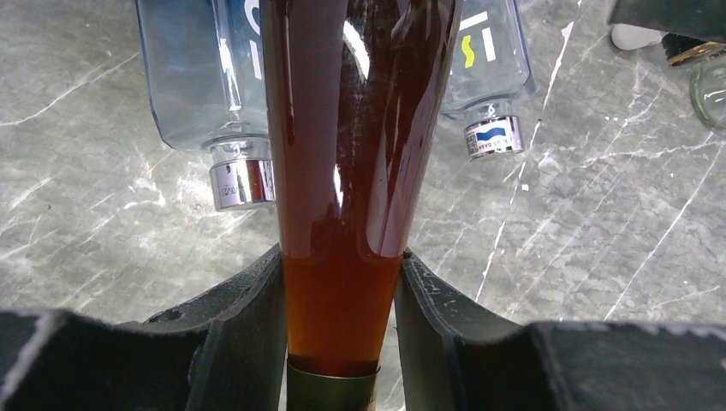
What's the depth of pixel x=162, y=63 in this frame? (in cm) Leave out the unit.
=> 17.5
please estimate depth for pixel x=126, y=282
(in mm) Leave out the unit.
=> 234
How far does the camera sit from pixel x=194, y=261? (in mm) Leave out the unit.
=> 246
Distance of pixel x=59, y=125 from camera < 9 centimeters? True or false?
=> False
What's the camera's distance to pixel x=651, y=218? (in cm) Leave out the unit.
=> 35.6
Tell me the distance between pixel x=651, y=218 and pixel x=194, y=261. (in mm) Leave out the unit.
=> 410
